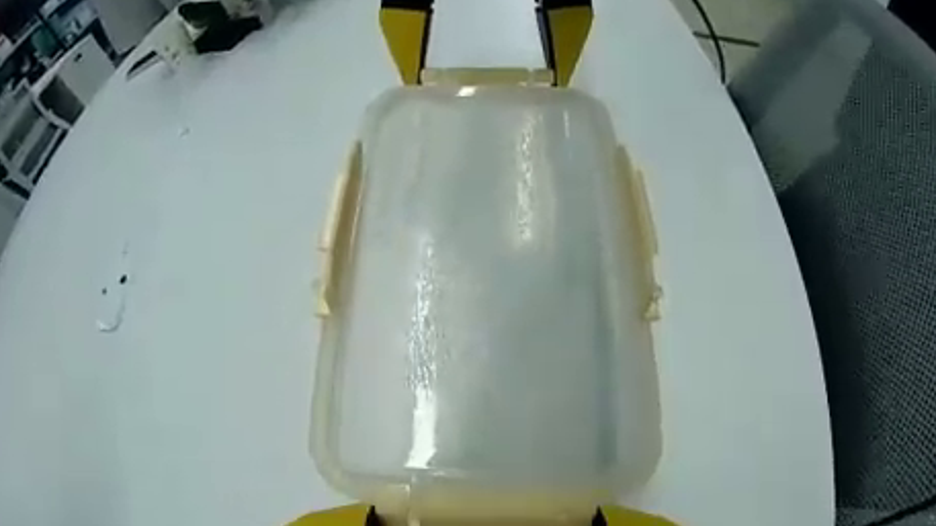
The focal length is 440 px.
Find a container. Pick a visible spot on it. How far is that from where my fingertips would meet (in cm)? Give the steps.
Where the fingertips would meet: at (479, 474), depth ≈ 12.4 cm
Container: at (486, 400), depth ≈ 12.5 cm
Ahead = object depth - fingertip depth = 12.5 - 12.4 = 0.1 cm
Right of the fingertips ≈ 0.2 cm
Down from the fingertips ≈ -2.3 cm
Distance = √(ahead² + right² + down²) = √(0.1² + 0.2² + (-2.3)²) = 2.3 cm
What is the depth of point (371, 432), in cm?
12.2
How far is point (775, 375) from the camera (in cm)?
22.3
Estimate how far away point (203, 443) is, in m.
0.244
